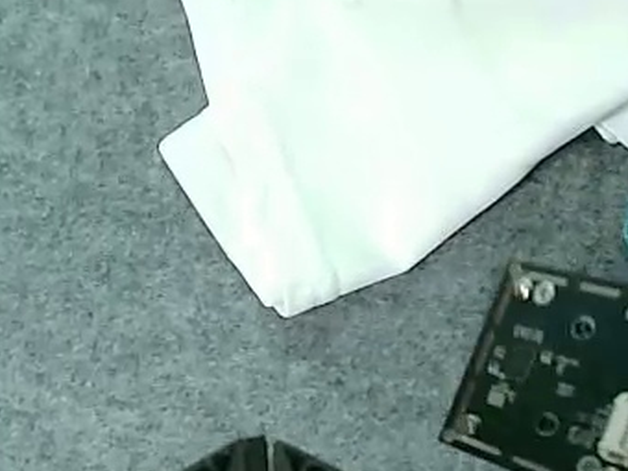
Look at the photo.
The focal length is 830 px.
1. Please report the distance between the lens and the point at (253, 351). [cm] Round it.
30 cm.
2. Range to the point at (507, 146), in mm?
273 mm.
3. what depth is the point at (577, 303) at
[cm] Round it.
15 cm.
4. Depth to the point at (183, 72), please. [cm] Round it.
33 cm.
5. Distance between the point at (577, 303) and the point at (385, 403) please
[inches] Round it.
6 in.
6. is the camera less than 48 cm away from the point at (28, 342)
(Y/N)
Y.
